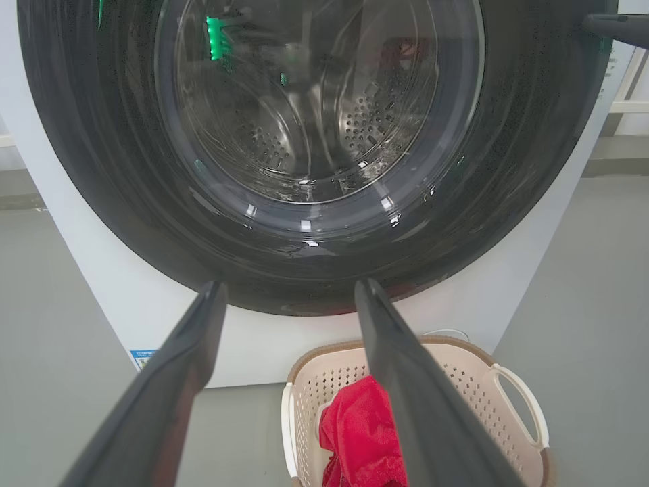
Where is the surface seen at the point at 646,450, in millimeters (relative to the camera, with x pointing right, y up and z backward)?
(516, -329, -523)

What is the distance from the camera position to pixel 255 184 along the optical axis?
39.4 cm

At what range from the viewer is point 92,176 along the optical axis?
0.297 m

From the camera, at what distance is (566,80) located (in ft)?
0.991

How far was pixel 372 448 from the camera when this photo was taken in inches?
15.70

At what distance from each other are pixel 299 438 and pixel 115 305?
0.311 meters

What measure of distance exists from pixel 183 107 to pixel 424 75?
24.3 centimetres

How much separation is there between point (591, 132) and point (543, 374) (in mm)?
469

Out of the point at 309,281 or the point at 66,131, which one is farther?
the point at 309,281

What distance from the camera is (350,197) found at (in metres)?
0.416

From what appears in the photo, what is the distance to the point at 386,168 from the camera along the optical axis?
0.401 m

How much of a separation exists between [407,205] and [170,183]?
10.58 inches

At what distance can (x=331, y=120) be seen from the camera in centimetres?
36.8

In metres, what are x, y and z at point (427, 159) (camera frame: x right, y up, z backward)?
(0.116, 0.093, -0.388)

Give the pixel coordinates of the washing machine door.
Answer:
(82, 170)

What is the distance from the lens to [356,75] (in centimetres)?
34.2

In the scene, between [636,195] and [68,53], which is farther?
[636,195]

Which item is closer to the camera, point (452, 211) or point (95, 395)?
point (452, 211)
